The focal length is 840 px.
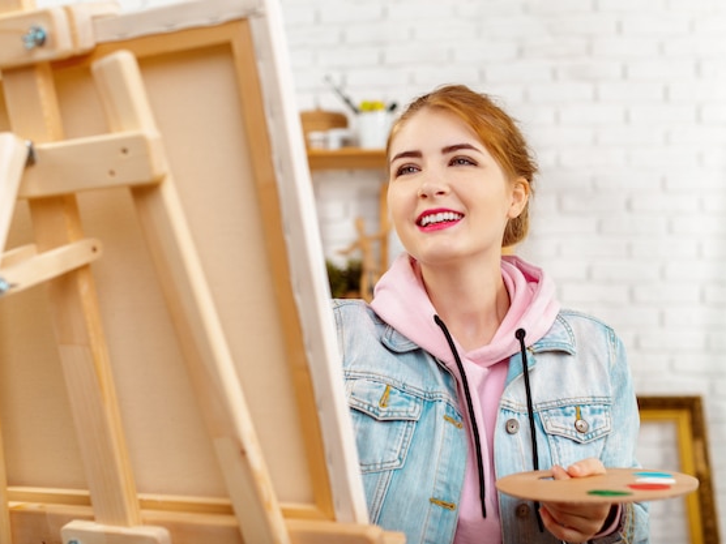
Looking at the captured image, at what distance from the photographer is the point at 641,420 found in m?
3.17

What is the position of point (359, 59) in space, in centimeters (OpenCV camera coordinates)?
(-1, -83, 326)

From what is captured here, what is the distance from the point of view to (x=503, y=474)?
4.56ft

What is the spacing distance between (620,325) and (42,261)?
8.89 feet

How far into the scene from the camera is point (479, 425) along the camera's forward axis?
4.64 feet

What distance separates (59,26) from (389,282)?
87 cm

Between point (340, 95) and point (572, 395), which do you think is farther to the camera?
point (340, 95)

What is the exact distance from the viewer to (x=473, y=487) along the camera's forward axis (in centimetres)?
140

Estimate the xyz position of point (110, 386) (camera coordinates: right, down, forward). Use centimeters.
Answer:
(-28, 13, 93)

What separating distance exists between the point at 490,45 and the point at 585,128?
0.49m

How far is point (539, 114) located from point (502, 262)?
1.68 metres

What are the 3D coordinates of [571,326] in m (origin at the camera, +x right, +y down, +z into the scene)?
(0.39, 0.10, 1.57)

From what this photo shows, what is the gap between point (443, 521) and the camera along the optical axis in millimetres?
1367

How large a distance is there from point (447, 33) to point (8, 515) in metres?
2.62

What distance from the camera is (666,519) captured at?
3.13 metres

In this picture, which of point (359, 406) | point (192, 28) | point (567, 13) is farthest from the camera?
point (567, 13)

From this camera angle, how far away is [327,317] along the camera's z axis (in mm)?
865

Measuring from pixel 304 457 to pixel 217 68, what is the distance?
1.38 ft

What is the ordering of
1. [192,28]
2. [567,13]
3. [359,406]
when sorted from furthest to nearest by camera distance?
1. [567,13]
2. [359,406]
3. [192,28]

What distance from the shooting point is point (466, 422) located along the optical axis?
4.69 ft

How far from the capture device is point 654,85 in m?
3.16

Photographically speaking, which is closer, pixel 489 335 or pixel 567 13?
pixel 489 335

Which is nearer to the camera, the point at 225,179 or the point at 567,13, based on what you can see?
the point at 225,179
